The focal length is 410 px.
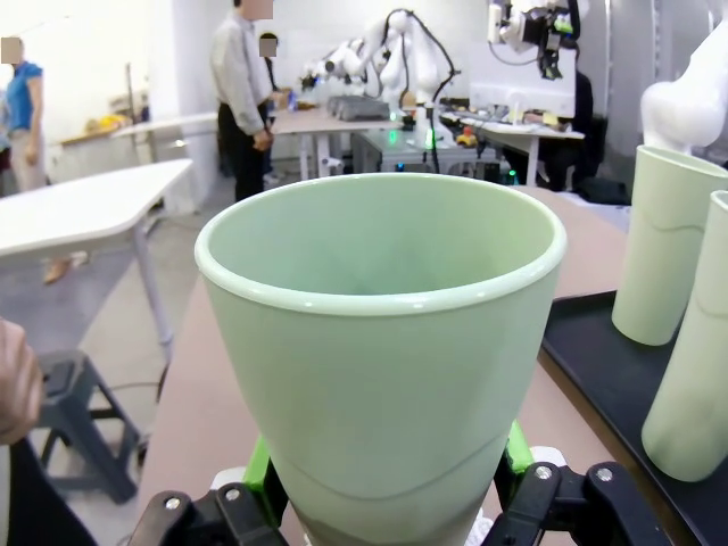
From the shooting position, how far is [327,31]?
412.0 cm

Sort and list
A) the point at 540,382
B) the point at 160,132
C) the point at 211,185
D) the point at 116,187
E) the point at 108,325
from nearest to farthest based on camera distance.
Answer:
the point at 540,382
the point at 116,187
the point at 108,325
the point at 160,132
the point at 211,185

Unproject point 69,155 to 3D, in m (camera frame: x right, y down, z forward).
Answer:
(-2.918, -1.234, 3.259)

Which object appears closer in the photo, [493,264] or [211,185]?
[493,264]

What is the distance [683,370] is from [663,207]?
135 millimetres

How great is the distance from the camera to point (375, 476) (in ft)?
0.25

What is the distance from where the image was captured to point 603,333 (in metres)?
0.31

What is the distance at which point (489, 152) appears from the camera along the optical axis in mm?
1998

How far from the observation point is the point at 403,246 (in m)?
0.12

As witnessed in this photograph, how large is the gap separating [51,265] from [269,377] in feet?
10.41

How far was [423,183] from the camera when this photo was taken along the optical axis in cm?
11.6

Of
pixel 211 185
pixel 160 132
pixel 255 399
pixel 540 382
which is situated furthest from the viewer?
pixel 211 185

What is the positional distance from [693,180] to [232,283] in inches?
12.05

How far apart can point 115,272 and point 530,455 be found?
284.4cm

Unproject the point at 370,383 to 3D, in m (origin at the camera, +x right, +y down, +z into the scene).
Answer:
(0.001, 0.016, 0.063)

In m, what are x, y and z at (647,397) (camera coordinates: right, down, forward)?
(0.206, 0.086, 0.242)

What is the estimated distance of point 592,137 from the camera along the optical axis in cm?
229.3

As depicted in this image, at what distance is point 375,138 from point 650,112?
178.5 cm

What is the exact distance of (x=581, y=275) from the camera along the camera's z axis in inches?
16.44

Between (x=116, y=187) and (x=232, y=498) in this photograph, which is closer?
(x=232, y=498)

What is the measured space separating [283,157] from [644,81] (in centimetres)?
345.1

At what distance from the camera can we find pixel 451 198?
0.11m

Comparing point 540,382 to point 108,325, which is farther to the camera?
point 108,325
